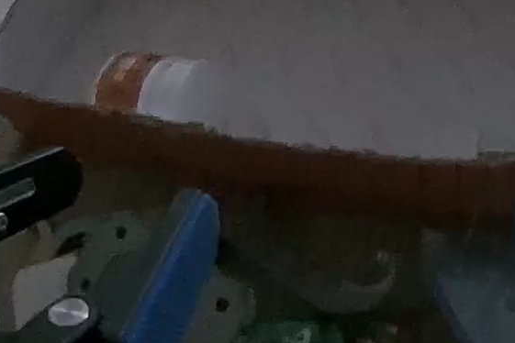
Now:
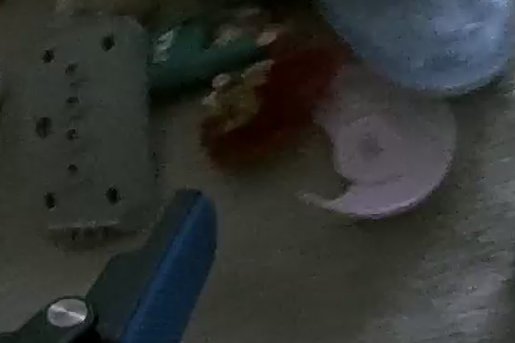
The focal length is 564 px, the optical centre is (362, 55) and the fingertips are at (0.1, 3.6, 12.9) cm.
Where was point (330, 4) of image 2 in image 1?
[463, 326]
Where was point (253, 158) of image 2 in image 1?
out of view
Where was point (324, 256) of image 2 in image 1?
out of view
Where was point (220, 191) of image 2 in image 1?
out of view
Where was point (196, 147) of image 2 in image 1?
out of view
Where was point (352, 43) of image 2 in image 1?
out of view
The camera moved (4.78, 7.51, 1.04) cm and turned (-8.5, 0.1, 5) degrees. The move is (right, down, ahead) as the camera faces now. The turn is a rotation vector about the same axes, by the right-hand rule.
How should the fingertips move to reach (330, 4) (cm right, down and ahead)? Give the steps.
In image 1: (463, 326)
Lens distortion: too large to triangulate
Depth by eye ≈ 15.8 cm
Right of the camera = (x - centre x) × depth / focal length = (330 - 362) × 15.8 / 564 = -0.9 cm
Down from the camera = (y - centre y) × depth / focal length = (4 - 55) × 15.8 / 564 = -1.4 cm
From the fingertips = (right, down, depth) - fingertips = (-0.9, -1.4, 15.8) - (0.1, 3.6, 12.9) = (-1.0, -5.0, 2.9) cm
Between the fingers? no
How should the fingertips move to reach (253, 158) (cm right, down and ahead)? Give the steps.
In image 1: out of view, so can't triangulate
Depth by eye ≈ 14.3 cm
Right of the camera = (x - centre x) × depth / focal length = (253 - 362) × 14.3 / 564 = -2.8 cm
Down from the camera = (y - centre y) × depth / focal length = (158 - 55) × 14.3 / 564 = 2.6 cm
From the fingertips = (right, down, depth) - fingertips = (-2.8, 2.6, 14.3) - (0.1, 3.6, 12.9) = (-2.9, -1.0, 1.4) cm
Between the fingers? no
